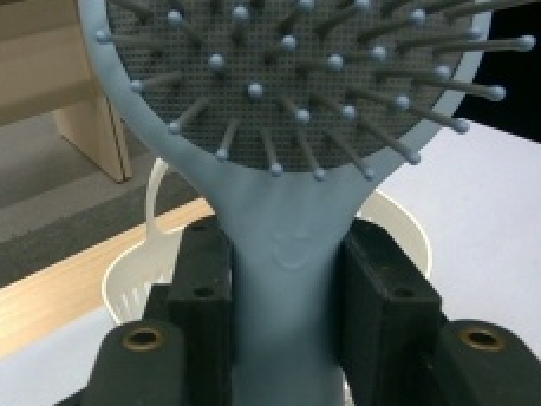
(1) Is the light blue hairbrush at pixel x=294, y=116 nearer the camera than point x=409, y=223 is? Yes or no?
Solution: yes
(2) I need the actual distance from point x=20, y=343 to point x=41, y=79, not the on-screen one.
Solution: Roughly 1344 millimeters.
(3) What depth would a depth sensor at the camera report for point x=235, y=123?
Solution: Close to 82 millimeters.
